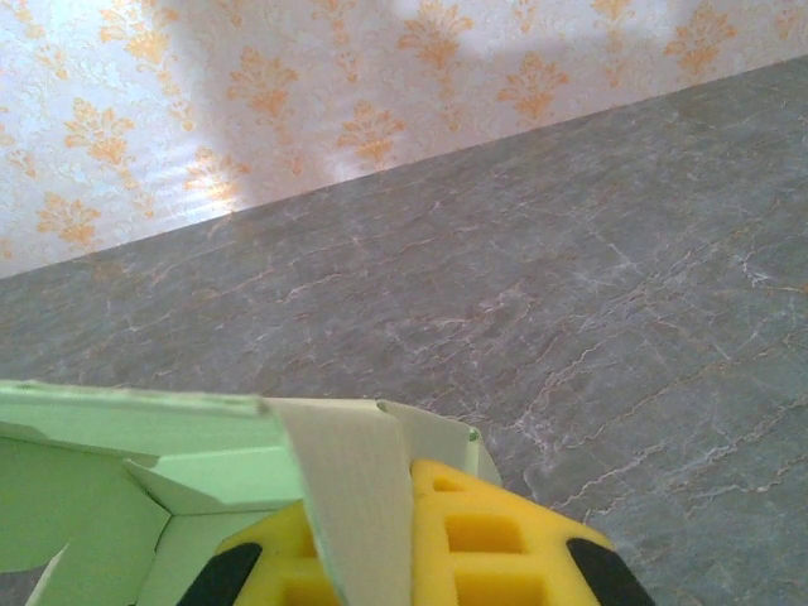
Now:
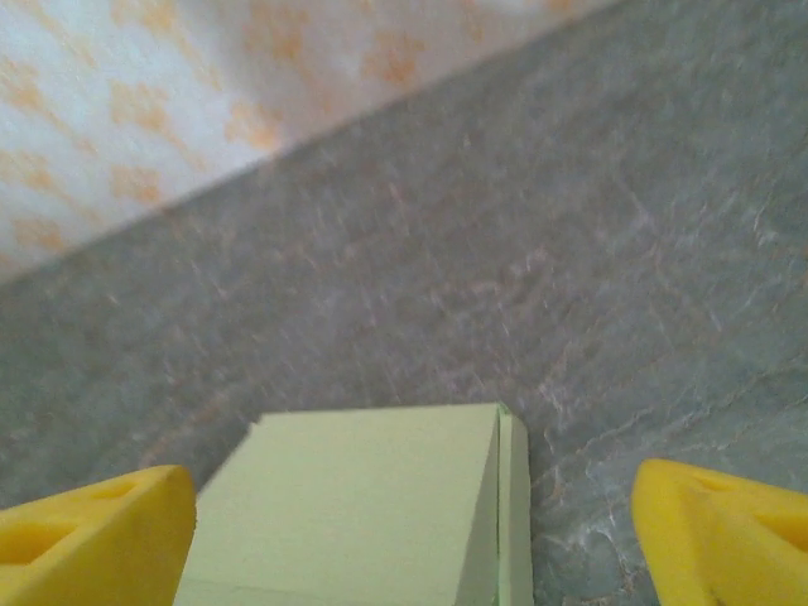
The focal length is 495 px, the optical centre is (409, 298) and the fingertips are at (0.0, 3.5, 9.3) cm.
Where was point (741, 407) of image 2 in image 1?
[775, 440]
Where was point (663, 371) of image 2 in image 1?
[670, 403]
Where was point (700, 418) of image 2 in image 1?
[726, 454]
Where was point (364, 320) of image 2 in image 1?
[300, 353]
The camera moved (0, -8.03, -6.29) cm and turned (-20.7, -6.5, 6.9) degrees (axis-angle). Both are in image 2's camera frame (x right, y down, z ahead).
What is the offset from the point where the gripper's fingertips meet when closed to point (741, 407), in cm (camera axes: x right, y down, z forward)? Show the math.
Match in image 1: (775, 440)
Lens distortion: small
With the camera's turn undone = (775, 440) rotated by (20.7, 6.5, -6.9) degrees = (865, 211)
Disparity in y = 211 - 407 = -196 px
Pixels from centre = 211 - 298 = -87 px
Depth = (focal length * move down - pixels from centre * move ahead) / disparity = (495 * (-8.03) - (-87) * (-6.29)) / (-196) = (-3974.85 - 547.23) / (-196) = -4522.08 / (-196) = 23.1 cm
Right of the camera ≈ 15.7 cm
Down from the camera ≈ 5.1 cm
From the fingertips = (right, down, depth) - fingertips = (15.7, 5.1, 23.1) - (0.0, 3.5, 9.3) = (15.7, 1.6, 13.8) cm
Between the fingers? no
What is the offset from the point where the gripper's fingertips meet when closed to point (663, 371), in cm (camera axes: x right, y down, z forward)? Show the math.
Match in image 1: (670, 403)
Lens distortion: small
With the camera's turn undone = (670, 403) rotated by (20.7, 6.5, -6.9) degrees = (748, 185)
Disparity in y = 185 - 371 = -186 px
Pixels from centre = 185 - 298 = -113 px
Depth = (focal length * move down - pixels from centre * move ahead) / disparity = (495 * (-8.03) - (-113) * (-6.29)) / (-186) = (-3974.85 - 710.77) / (-186) = -4685.62 / (-186) = 25.2 cm
Right of the camera ≈ 13.1 cm
Down from the camera ≈ 3.7 cm
From the fingertips = (right, down, depth) - fingertips = (13.1, 3.7, 25.2) - (0.0, 3.5, 9.3) = (13.1, 0.2, 15.9) cm
Between the fingers? no
